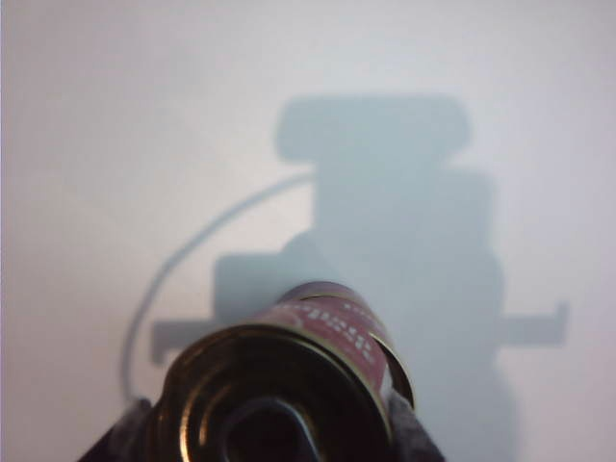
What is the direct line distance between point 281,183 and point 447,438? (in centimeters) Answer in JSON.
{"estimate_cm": 14.3}
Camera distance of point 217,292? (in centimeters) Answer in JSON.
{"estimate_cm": 20.3}
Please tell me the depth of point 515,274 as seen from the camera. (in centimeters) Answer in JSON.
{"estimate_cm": 20.4}
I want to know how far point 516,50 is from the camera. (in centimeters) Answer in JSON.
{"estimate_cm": 19.9}
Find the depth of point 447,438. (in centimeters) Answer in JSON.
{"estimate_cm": 20.8}
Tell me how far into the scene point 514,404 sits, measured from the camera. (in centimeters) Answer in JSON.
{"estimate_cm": 20.8}
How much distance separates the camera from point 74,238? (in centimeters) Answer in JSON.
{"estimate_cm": 20.1}
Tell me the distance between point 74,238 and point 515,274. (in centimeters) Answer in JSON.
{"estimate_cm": 20.4}
